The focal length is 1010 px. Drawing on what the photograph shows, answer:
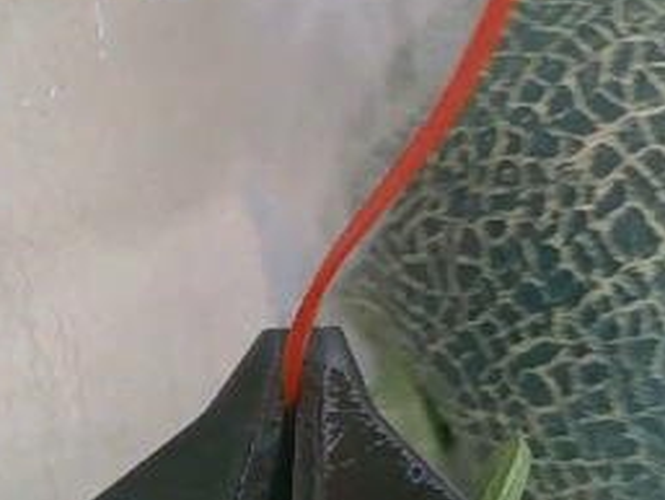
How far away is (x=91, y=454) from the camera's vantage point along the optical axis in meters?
0.362

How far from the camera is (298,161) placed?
0.359 m

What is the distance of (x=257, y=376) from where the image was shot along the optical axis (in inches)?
4.90

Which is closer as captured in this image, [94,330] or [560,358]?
[560,358]

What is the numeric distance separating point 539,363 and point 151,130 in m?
0.216

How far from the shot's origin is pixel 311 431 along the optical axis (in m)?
0.106

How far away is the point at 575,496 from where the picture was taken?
158 mm

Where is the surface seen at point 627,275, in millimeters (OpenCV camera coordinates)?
(45, 4, 152)

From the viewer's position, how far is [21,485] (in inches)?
14.02

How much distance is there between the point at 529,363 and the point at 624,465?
0.021 m

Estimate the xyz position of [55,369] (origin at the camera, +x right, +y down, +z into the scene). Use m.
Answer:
(-0.095, 0.040, 0.351)

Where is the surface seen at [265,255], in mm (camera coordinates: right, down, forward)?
(-24, 1, 365)

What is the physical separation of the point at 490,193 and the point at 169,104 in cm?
20.2

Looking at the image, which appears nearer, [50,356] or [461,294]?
[461,294]

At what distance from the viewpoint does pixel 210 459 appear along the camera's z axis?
98 mm

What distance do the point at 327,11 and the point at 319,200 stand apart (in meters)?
0.067

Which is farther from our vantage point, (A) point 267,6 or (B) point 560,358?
(A) point 267,6

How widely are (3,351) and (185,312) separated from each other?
62 mm

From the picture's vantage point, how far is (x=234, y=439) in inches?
4.03

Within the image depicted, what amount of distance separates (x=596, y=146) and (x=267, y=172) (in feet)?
0.694

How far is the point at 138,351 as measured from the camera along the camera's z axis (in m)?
0.358
